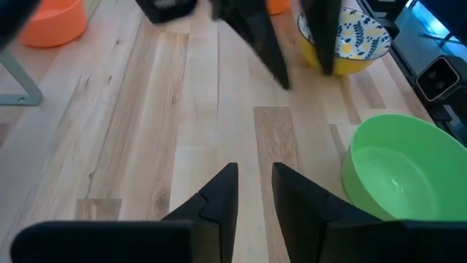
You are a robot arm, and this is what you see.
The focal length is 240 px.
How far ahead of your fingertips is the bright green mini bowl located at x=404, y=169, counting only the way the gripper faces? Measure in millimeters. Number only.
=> 127
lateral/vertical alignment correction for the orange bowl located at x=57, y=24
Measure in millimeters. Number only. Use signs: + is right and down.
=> -240, -85
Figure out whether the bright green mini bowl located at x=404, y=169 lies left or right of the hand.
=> right
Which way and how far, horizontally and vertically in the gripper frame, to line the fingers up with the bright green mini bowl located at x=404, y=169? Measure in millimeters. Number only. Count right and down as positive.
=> 171, 66
